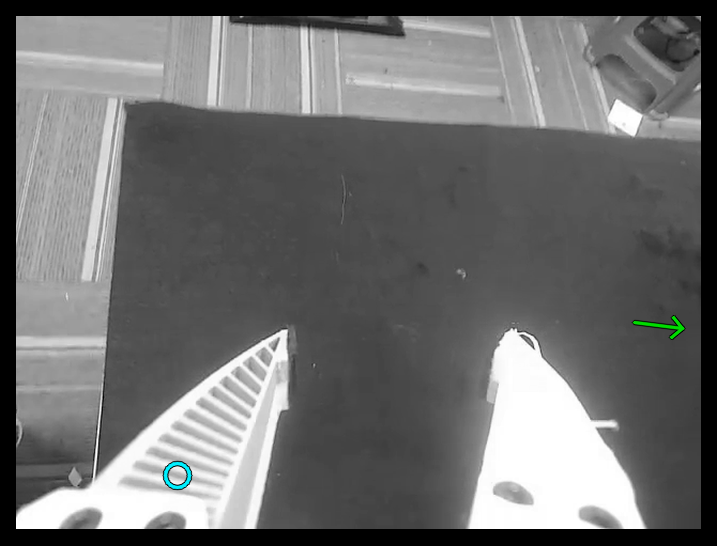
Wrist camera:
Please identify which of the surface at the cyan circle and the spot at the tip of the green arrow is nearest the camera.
the surface at the cyan circle
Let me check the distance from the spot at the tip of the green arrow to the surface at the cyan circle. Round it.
41 cm
